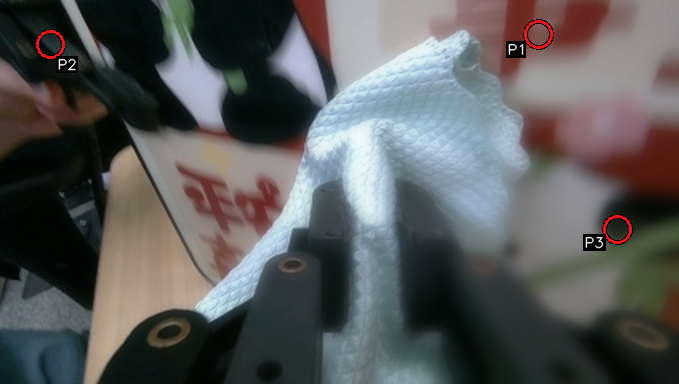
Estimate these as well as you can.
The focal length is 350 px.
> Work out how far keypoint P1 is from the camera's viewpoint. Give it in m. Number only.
0.089
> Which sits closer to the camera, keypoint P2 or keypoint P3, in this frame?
keypoint P3
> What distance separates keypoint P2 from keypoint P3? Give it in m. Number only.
0.263
